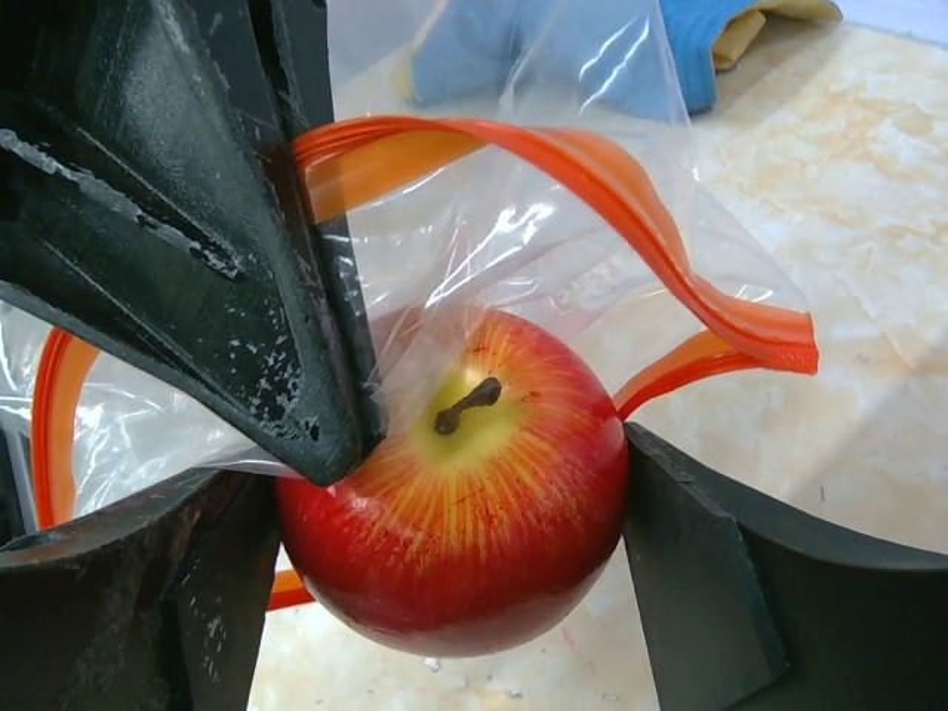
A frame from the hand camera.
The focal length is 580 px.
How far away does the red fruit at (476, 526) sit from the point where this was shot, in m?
0.10 m
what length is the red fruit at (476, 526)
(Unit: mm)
69 mm
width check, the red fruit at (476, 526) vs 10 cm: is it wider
nope
